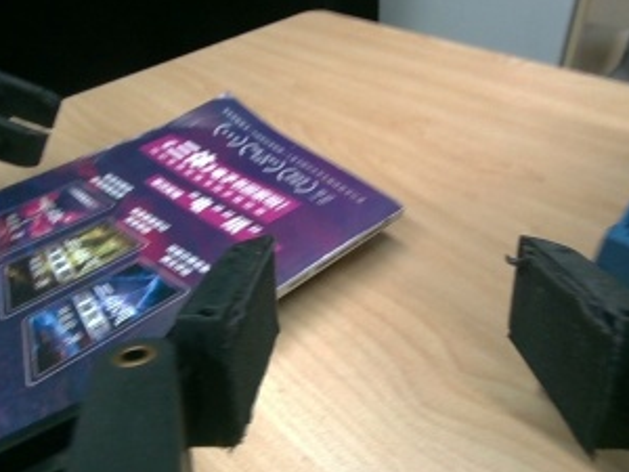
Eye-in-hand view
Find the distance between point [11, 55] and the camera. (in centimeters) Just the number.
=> 120.2
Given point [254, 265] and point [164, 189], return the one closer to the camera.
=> point [254, 265]
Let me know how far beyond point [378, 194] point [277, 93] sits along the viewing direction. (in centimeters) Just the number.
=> 17.4
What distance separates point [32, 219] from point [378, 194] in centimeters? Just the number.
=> 19.8
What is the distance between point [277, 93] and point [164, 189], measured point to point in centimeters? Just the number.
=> 19.1
